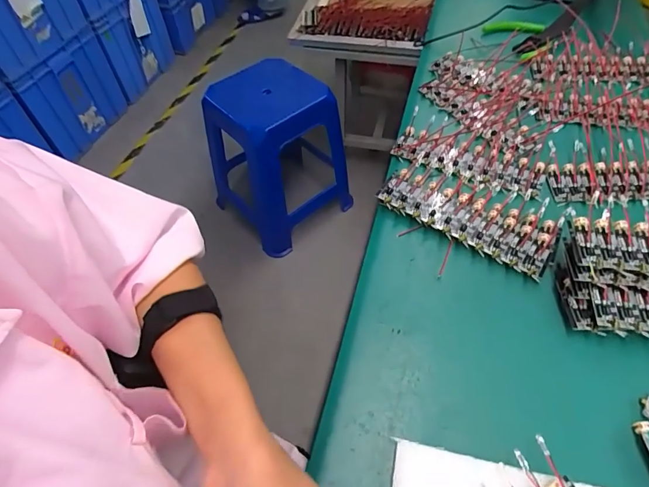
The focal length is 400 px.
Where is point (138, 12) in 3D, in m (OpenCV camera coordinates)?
(-0.796, -0.987, 1.700)

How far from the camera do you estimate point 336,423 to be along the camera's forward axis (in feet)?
0.931

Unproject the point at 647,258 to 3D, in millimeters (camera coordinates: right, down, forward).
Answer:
(250, 12, 307)

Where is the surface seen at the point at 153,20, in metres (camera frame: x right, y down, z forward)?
(-0.812, -1.061, 1.888)

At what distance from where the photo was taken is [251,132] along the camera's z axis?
103.3cm

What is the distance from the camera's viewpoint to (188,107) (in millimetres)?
1797

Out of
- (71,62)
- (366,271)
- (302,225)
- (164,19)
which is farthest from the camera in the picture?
(164,19)

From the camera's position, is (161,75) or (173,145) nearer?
(173,145)

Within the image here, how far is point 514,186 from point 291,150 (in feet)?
3.588

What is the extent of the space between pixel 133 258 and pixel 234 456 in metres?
0.156

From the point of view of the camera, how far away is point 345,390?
11.71 inches

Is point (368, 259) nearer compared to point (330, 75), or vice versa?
point (368, 259)

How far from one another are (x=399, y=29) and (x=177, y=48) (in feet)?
4.836

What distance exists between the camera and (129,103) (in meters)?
1.778

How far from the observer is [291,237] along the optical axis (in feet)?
4.173

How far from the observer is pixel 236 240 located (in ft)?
4.419

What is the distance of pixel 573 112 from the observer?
1.524 ft

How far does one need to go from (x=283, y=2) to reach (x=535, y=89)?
217.9cm

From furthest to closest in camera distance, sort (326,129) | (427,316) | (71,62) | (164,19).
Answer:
1. (164,19)
2. (71,62)
3. (326,129)
4. (427,316)

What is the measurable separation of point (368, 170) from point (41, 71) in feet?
3.962

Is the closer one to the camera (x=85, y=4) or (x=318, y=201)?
(x=318, y=201)

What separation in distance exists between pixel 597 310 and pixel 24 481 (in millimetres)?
371

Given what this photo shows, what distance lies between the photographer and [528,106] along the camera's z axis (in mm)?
466
